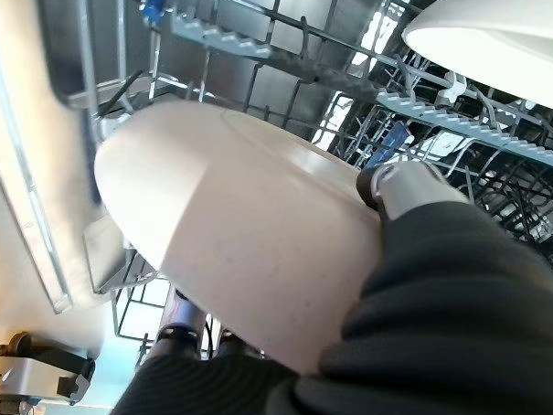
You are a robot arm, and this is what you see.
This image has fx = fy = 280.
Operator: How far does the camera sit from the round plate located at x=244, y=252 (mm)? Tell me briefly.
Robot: The distance from the camera to the round plate located at x=244, y=252 is 81 mm.
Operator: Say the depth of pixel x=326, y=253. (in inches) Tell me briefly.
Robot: Seen from the camera, pixel x=326, y=253 lies at a depth of 3.1 in.
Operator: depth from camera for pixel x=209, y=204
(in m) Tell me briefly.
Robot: Relative to the camera, pixel x=209, y=204 sits at a depth of 0.084 m.
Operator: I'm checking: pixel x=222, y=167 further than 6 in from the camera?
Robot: No.
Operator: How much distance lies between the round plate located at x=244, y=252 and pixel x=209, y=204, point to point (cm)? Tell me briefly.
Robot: The distance from the round plate located at x=244, y=252 to pixel x=209, y=204 is 1.8 cm.
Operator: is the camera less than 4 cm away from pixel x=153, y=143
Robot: No.
